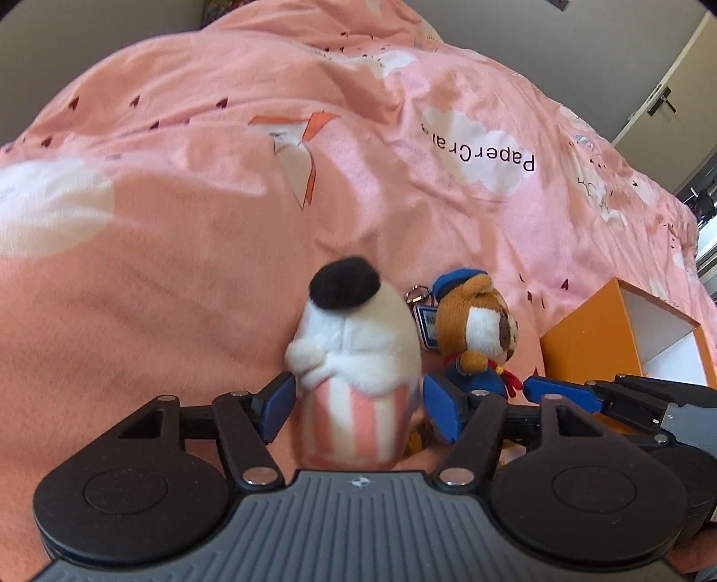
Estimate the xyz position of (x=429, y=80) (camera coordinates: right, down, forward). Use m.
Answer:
(0.094, -0.301, 0.384)

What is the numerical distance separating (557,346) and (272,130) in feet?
1.097

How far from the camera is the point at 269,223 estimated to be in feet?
0.631

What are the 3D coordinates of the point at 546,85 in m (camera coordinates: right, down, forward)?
(1.069, -1.234, 1.421)

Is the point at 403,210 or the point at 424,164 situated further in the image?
the point at 424,164

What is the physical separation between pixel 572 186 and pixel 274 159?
0.515 meters

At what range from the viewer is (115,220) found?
0.373 feet

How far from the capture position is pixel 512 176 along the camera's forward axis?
39.0 centimetres

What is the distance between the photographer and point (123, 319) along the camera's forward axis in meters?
0.107

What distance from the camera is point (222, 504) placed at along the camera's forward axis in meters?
0.050

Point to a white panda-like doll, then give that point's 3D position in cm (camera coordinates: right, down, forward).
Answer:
(354, 354), at (-0.3, 2.3, 13.6)

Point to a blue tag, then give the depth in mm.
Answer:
[427, 325], 206 mm

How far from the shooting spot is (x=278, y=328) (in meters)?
0.188

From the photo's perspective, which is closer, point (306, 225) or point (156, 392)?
point (156, 392)

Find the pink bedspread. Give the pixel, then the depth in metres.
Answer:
[179, 202], 0.148 metres

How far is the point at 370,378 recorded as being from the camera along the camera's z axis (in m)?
0.132

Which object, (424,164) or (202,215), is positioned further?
(424,164)

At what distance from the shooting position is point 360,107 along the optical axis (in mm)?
357

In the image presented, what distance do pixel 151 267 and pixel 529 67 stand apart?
6.809 ft

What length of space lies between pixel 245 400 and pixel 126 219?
0.322 ft
